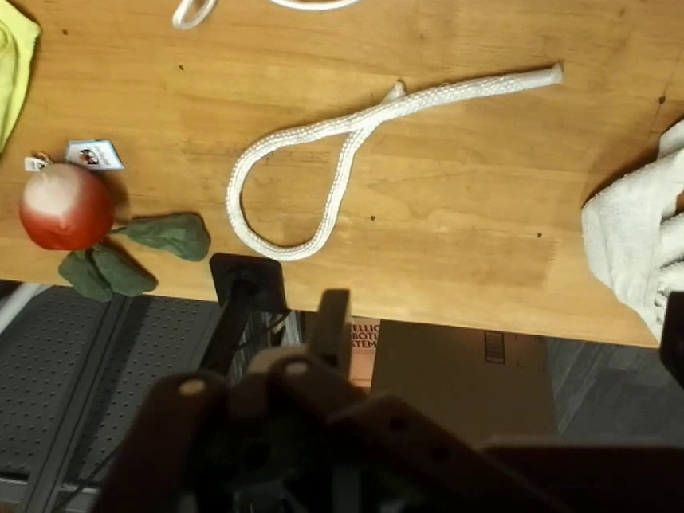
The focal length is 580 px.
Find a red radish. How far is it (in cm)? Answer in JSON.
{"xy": [64, 201], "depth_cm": 52.1}
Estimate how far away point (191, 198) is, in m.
0.574
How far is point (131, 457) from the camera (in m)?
0.089
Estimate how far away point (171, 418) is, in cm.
9.7
